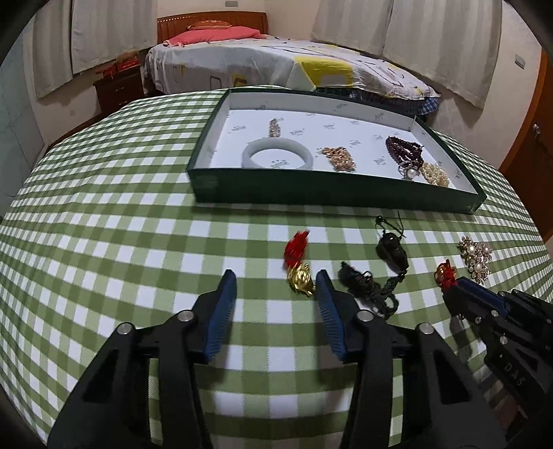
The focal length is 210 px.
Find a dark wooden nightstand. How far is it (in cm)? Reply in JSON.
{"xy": [116, 91], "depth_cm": 118.7}
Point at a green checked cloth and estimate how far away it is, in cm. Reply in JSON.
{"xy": [106, 237], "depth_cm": 13.5}
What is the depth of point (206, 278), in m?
0.13
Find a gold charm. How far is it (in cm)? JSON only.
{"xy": [300, 281], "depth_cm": 12.7}
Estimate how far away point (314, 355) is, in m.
0.10
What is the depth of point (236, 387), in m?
0.09
